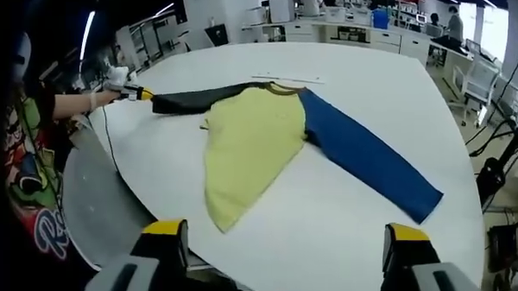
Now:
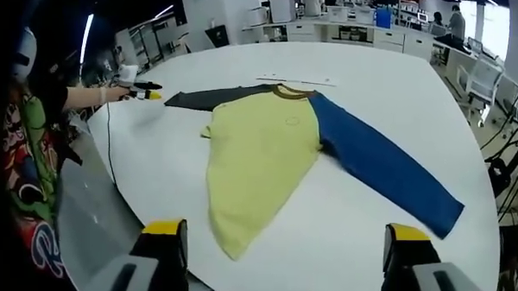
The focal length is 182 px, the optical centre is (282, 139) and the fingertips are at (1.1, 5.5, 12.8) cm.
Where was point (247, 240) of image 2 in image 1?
[237, 215]
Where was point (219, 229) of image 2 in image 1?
[213, 205]
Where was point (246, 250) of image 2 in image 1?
[236, 224]
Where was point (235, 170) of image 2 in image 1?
[229, 156]
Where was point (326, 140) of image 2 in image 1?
[311, 131]
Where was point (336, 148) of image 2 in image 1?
[320, 138]
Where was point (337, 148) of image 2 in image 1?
[322, 139]
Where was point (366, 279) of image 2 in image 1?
[354, 262]
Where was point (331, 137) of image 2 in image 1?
[316, 129]
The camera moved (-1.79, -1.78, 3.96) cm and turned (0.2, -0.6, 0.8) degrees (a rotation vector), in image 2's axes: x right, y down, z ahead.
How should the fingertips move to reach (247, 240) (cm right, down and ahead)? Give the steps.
In image 1: (237, 215)
Lens distortion: too large to triangulate
Estimated depth ≈ 22.3 cm
Right of the camera ≈ -4.9 cm
Down from the camera ≈ 14.1 cm
From the fingertips = (right, down, depth) − fingertips = (-4.9, 14.1, 22.3) − (1.1, 5.5, 12.8) = (-6.0, 8.6, 9.5) cm
Between the fingers? no
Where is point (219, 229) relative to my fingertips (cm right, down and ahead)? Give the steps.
In image 1: (213, 205)
Lens distortion: too large to triangulate
Estimated depth ≈ 23.2 cm
Right of the camera ≈ -9.2 cm
Down from the camera ≈ 13.1 cm
From the fingertips = (right, down, depth) − fingertips = (-9.2, 13.1, 23.2) − (1.1, 5.5, 12.8) = (-10.3, 7.6, 10.4) cm
Between the fingers? no
